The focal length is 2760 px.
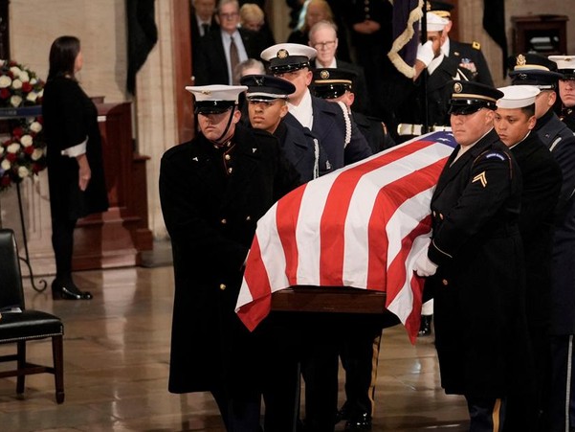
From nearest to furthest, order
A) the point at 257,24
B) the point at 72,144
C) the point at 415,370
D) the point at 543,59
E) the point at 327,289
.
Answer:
the point at 327,289 < the point at 543,59 < the point at 415,370 < the point at 72,144 < the point at 257,24

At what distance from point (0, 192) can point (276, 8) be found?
1238 centimetres

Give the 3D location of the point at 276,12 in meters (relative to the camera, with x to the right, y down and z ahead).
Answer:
(-0.14, -2.40, 32.75)

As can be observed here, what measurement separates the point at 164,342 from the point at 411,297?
261 inches

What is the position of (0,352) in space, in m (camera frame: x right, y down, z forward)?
(-1.66, 0.79, 16.02)

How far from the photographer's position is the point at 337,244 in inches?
384

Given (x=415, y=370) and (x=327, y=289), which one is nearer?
(x=327, y=289)

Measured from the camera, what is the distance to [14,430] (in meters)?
12.6

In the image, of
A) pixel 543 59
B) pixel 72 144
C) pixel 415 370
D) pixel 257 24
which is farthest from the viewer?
pixel 257 24

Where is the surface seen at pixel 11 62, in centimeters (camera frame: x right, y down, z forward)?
(-201, -111, 2013)

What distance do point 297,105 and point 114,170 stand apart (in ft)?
32.3

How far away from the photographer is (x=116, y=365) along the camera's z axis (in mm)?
15157

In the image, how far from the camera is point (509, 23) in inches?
995

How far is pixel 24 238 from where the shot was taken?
2041 cm

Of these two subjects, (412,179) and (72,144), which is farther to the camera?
(72,144)

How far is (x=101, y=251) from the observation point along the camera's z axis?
21907mm

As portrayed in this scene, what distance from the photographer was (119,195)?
22.2 meters

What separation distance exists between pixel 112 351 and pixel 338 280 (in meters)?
6.31

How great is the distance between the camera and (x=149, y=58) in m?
24.9

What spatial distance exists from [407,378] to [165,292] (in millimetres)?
5679

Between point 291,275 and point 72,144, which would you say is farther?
point 72,144

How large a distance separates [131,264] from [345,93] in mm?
8807

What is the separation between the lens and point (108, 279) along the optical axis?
20985 mm
